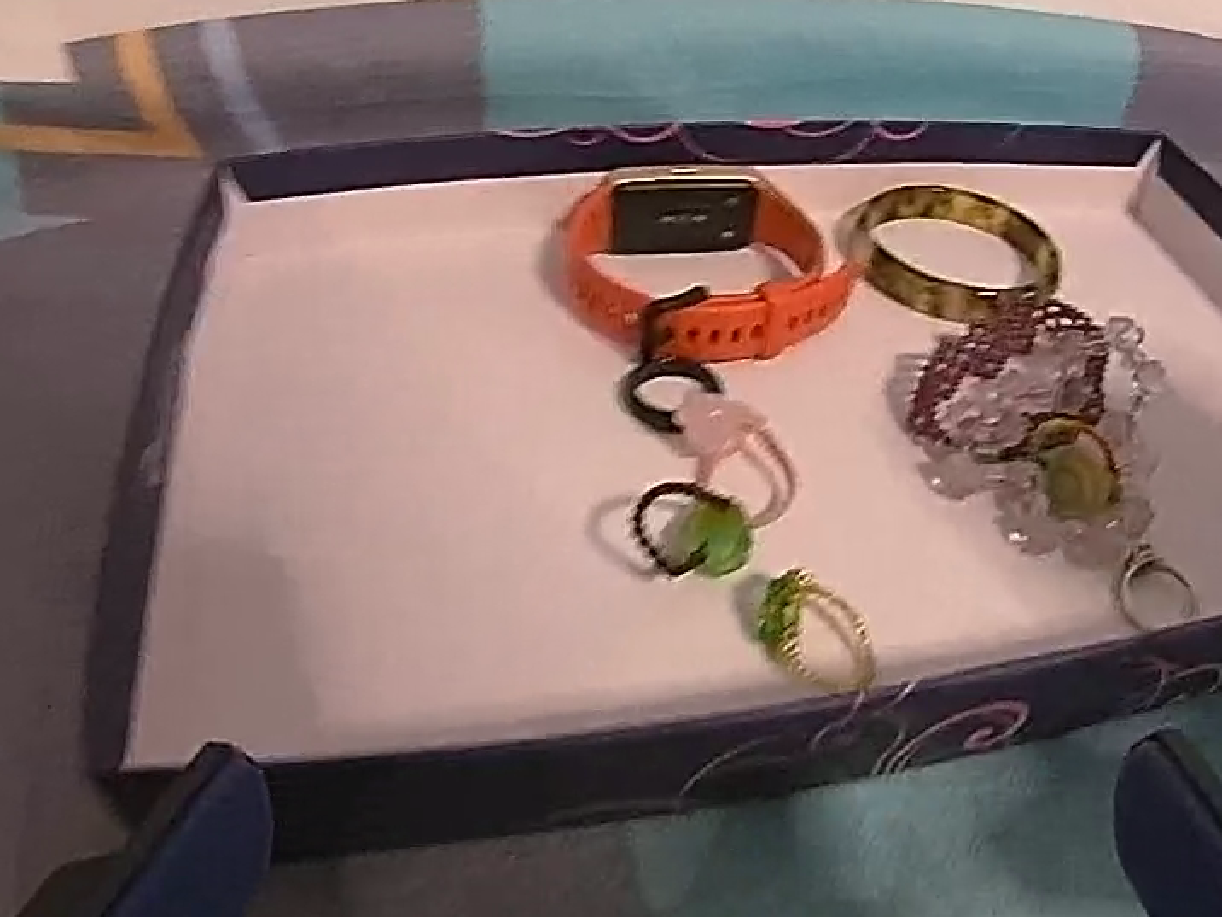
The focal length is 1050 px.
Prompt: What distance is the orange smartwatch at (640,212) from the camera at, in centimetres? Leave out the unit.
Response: 27.2

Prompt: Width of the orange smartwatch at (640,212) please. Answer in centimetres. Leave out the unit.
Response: 6.9

